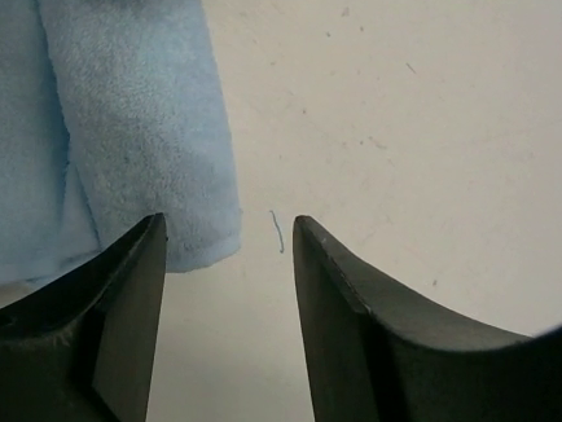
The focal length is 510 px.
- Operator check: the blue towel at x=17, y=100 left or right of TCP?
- From what I can see, left.
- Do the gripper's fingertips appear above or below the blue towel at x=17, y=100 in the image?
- The gripper's fingertips appear below the blue towel at x=17, y=100 in the image.
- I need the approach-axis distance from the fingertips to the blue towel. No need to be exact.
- 6 centimetres.
